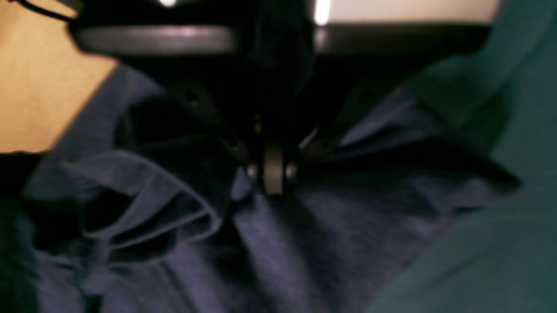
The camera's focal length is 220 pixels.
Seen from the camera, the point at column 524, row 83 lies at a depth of 137 mm.
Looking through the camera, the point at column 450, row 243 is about 144 mm away.
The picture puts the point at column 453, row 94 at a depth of 140 mm.
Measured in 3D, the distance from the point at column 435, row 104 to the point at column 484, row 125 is 31 mm.
